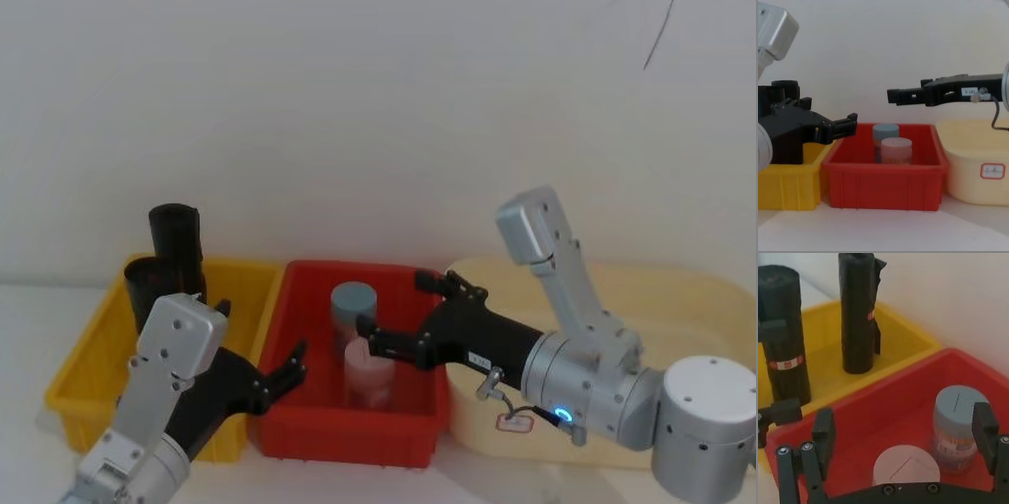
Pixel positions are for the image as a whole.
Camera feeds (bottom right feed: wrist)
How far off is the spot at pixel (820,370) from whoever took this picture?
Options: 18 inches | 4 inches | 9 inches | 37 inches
18 inches
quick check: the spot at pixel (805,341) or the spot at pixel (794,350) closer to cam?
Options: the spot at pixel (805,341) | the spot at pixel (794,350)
the spot at pixel (794,350)
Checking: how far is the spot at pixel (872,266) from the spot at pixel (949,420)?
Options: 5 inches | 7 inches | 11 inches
7 inches
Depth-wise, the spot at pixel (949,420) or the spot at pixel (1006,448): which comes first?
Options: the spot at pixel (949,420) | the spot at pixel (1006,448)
the spot at pixel (1006,448)
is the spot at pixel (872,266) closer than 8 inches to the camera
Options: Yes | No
No
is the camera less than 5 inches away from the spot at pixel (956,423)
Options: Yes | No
No
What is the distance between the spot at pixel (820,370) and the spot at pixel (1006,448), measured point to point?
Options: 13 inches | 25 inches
13 inches
